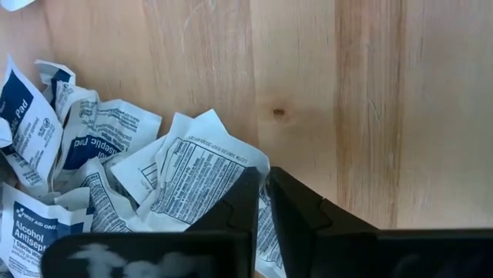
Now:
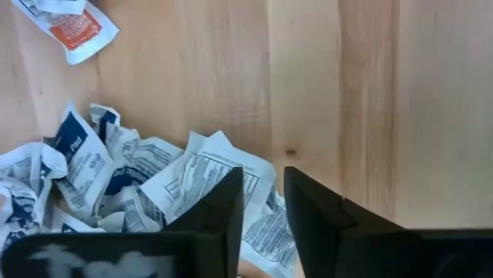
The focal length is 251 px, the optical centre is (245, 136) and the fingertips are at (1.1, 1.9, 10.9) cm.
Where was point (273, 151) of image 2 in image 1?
[258, 113]
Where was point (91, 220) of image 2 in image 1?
[46, 197]
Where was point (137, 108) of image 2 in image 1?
[96, 67]
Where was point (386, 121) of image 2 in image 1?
[391, 75]
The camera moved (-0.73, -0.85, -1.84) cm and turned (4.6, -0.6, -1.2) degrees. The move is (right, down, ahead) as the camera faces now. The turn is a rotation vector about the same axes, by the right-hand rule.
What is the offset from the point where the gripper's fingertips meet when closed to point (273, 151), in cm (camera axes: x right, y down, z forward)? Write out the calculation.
Match in image 1: (258, 113)
Lens distortion: small
With the camera's turn undone = (258, 113) rotated by (-4.6, 0.6, 1.2) degrees = (261, 134)
Disparity in y = 134 − 151 = -17 px
Pixels from centre = 134 − 136 = -2 px
Depth = (focal length × move down − pixels from centre × move ahead) ÷ disparity = (251 × (-0.85) − (-2) × (-1.84)) ÷ (-17) = (-213.35 − 3.68) ÷ (-17) = -217.03 ÷ (-17) = 12.8 cm
Right of the camera = (x − centre x) × depth ÷ focal length = (273 − 245) × 12.8 ÷ 251 = 1.4 cm
Down from the camera = (y − centre y) × depth ÷ focal length = (151 − 136) × 12.8 ÷ 251 = 0.8 cm
Offset = (right, down, depth) − fingertips = (1.4, 0.8, 12.8) − (1.1, 1.9, 10.9) = (0.3, -1.1, 1.9) cm
Would the fingertips close on that exact spot? no
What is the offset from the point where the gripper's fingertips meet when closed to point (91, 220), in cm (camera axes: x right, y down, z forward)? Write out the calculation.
Match in image 1: (46, 197)
Lens distortion: small
With the camera's turn undone = (46, 197) rotated by (-4.6, 0.6, 1.2) degrees = (44, 214)
Disparity in x = 44 − 91 = -47 px
Pixels from centre = 44 − 245 = -201 px
Depth = (focal length × move right − pixels from centre × move ahead) ÷ disparity = (251 × (-0.73) − (-201) × (-1.84)) ÷ (-47) = (-183.23 − 369.84) ÷ (-47) = -553.07 ÷ (-47) = 11.8 cm
Right of the camera = (x − centre x) × depth ÷ focal length = (91 − 245) × 11.8 ÷ 251 = -7.2 cm
Down from the camera = (y − centre y) × depth ÷ focal length = (220 − 136) × 11.8 ÷ 251 = 3.9 cm
Offset = (right, down, depth) − fingertips = (-7.2, 3.9, 11.8) − (1.1, 1.9, 10.9) = (-8.3, 2.0, 0.9) cm
Would the fingertips close on that exact spot? no
